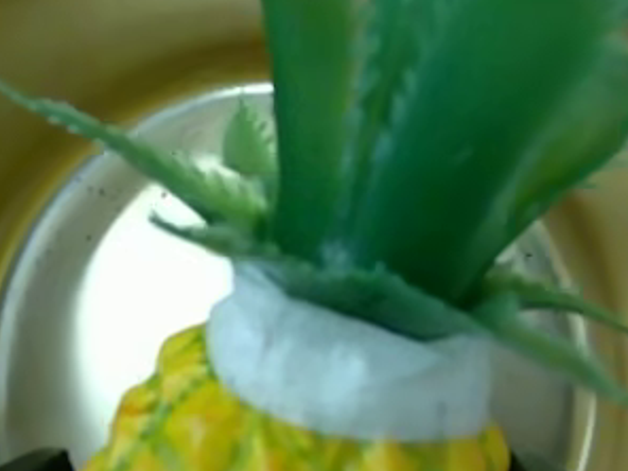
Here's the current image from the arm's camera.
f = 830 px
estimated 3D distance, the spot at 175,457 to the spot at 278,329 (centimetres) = 2
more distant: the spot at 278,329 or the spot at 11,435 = spot at 11,435
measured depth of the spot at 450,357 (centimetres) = 9
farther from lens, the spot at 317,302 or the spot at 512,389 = spot at 512,389
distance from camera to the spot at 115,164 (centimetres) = 17
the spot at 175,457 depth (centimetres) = 9
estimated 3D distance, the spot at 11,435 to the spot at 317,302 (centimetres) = 10
